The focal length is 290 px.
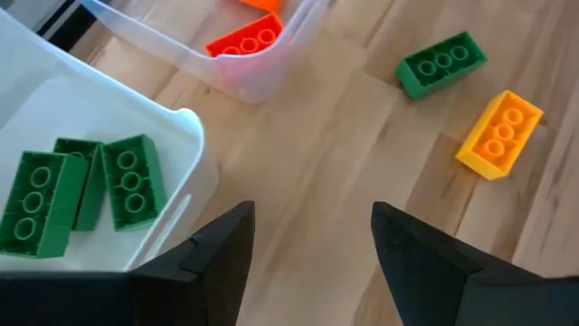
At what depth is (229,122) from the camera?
24.6 cm

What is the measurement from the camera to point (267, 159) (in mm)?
238

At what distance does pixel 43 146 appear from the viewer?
0.24 metres

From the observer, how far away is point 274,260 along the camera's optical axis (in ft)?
0.72

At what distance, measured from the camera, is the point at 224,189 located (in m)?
0.23

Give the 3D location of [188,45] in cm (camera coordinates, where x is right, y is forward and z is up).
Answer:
(-9.3, 26.4, 10.9)

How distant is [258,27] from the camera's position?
241 millimetres

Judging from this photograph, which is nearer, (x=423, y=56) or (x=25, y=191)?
(x=25, y=191)

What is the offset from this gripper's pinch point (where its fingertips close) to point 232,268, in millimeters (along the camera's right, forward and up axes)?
(-26, -32, -8)

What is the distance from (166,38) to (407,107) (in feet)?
0.64

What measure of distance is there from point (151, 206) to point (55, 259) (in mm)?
87

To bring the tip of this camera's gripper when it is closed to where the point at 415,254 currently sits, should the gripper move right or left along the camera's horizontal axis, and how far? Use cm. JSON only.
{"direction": "right", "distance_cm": 2.3}

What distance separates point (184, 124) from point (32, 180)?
10.1cm

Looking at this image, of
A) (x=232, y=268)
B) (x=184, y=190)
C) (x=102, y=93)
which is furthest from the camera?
(x=102, y=93)

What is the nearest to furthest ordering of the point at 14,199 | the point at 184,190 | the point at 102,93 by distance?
the point at 184,190
the point at 14,199
the point at 102,93

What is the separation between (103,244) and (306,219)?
0.505 ft

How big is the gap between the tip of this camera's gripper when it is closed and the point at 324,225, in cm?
12.0

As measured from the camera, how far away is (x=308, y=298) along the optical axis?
213 mm

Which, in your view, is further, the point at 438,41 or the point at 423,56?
the point at 438,41

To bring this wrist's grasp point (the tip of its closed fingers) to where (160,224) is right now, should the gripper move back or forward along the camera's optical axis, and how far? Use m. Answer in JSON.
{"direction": "forward", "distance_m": 0.040}

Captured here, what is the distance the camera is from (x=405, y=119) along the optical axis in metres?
0.25

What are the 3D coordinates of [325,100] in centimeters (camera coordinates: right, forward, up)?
(2.9, 25.1, 5.6)

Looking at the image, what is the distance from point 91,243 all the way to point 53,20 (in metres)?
0.20

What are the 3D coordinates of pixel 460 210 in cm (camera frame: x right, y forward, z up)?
(13.3, 22.9, -3.5)

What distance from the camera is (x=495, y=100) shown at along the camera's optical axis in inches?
9.23

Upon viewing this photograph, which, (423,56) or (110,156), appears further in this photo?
(423,56)

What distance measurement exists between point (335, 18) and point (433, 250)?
0.26 metres
